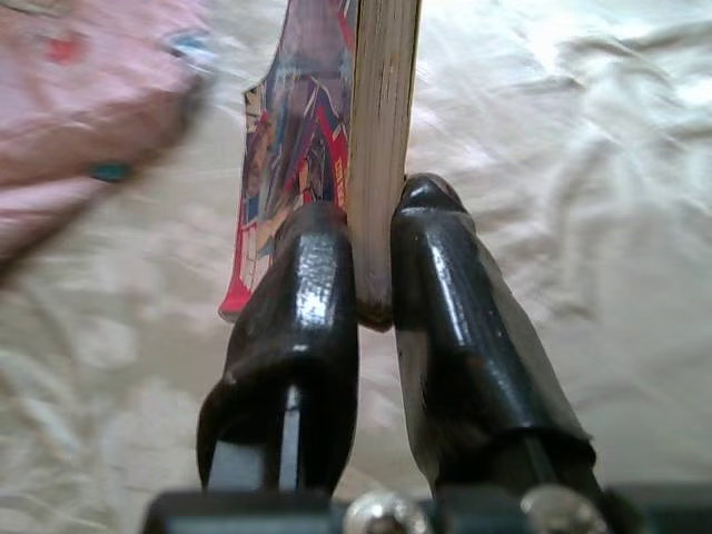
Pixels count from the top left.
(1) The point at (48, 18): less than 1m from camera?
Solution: Yes
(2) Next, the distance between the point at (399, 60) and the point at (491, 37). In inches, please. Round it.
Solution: 28in
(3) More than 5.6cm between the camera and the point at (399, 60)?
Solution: Yes
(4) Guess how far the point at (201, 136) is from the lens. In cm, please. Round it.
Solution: 55cm
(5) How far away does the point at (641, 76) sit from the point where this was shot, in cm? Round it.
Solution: 62cm
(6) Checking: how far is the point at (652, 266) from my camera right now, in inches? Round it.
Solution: 18in
